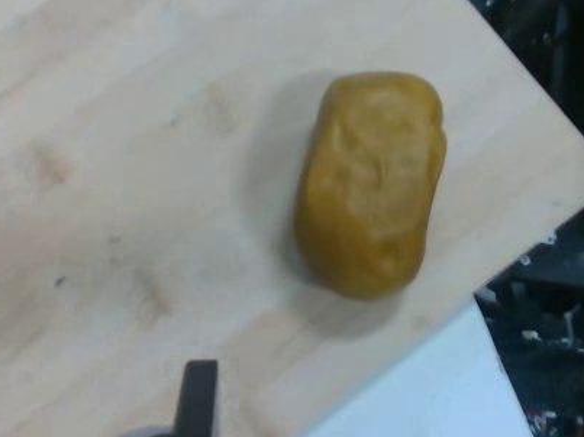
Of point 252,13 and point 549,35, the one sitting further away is point 549,35.
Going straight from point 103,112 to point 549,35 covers 42.8 cm.
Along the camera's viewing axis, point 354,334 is 36.2 cm out.
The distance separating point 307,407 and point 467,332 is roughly 7.6 cm.
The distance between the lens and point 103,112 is 37.2 cm.
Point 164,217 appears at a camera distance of 36.5 cm.
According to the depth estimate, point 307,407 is 35.4 cm from the camera.
